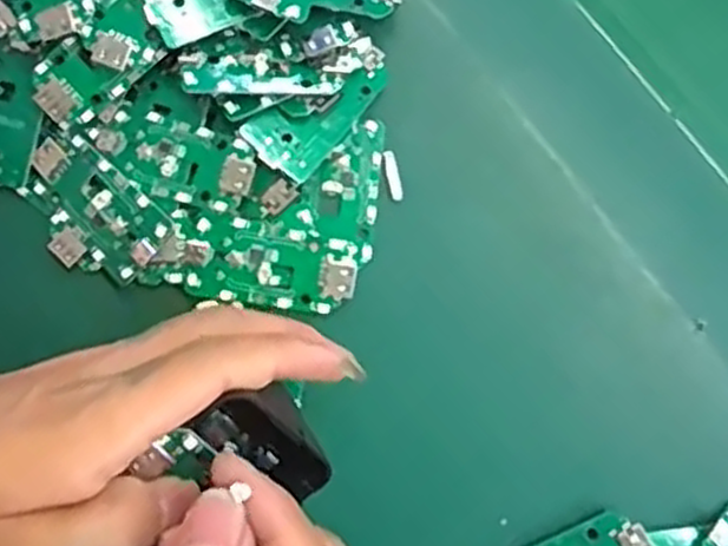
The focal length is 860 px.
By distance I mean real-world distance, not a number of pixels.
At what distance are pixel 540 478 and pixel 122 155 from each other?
20.1 cm

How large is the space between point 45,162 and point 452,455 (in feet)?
0.643

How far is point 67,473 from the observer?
9.09 inches

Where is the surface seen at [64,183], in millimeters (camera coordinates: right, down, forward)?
(-119, -36, 333)

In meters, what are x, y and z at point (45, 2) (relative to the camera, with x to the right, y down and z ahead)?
(-0.119, -0.101, 0.306)

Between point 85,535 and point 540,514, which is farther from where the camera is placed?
point 540,514

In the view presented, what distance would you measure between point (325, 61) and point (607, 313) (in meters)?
0.146

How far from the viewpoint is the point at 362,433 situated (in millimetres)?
349

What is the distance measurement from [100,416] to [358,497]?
14.0 cm

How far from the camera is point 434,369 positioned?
0.352 m

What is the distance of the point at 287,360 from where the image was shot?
25.9 cm

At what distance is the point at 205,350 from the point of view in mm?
252

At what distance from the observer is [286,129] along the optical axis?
32.6 centimetres

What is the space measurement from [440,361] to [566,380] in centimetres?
4.8

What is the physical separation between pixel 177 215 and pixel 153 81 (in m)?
0.055

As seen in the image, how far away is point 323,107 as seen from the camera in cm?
32.3

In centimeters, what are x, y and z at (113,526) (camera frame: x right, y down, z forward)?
(-6.8, 6.7, 24.0)

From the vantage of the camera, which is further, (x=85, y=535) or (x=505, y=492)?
(x=505, y=492)

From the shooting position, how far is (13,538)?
0.759 ft

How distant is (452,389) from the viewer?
1.151ft

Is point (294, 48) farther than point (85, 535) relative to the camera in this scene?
Yes
